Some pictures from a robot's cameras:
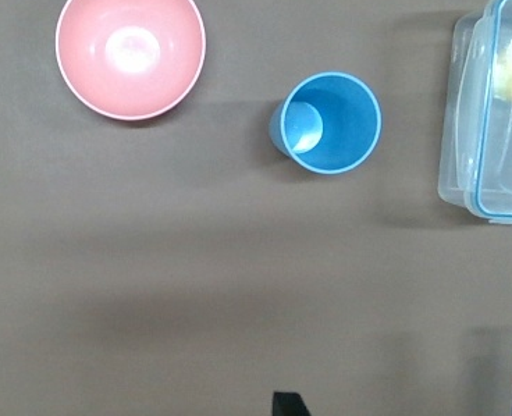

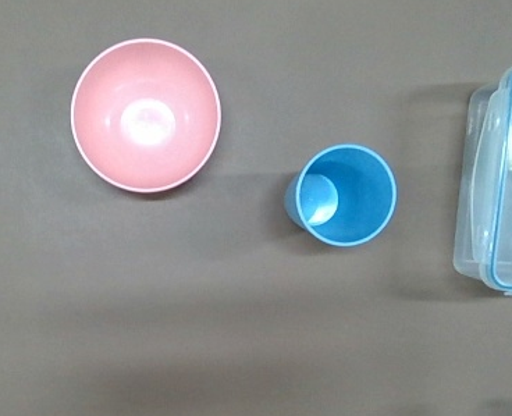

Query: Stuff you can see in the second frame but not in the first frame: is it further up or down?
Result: up
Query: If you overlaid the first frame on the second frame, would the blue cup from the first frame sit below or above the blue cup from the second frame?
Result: above
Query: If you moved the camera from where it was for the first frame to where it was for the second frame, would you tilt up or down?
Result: up
